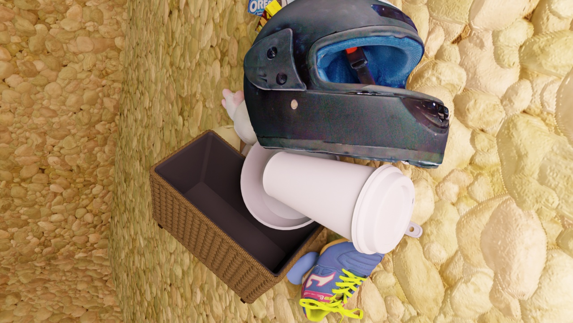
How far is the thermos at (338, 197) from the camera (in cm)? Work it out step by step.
Opposite edges: (263, 188), (413, 206)
Actual size across the line of sight ≈ 23.5 cm
Apparent size = √((413 - 263)² + (206 - 188)²) = 151 px
Focal length ≈ 410 px
Depth = focal length · actual size / apparent size = 410 · 23.5 / 151 = 63.8 cm
